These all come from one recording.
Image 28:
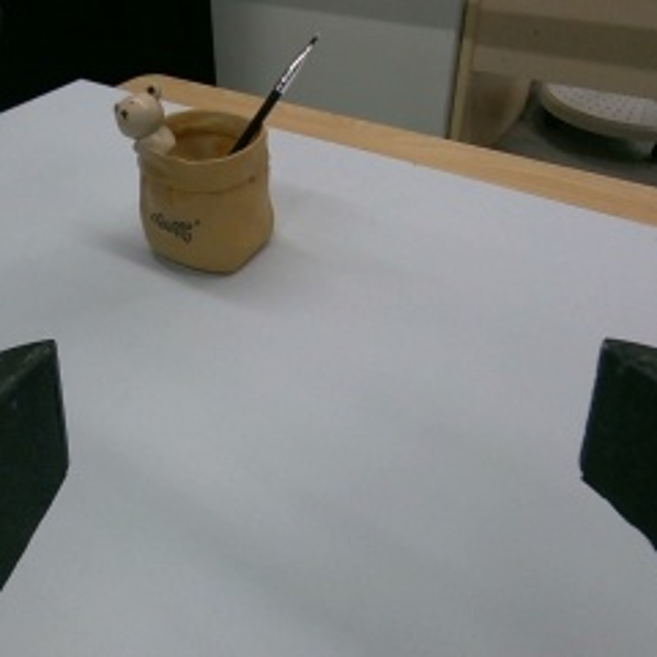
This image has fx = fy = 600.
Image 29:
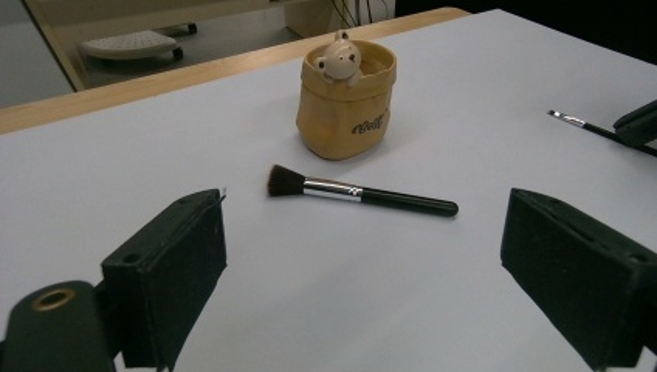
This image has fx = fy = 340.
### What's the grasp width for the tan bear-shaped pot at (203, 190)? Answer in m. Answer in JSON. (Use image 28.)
{"estimate_m": 0.076}

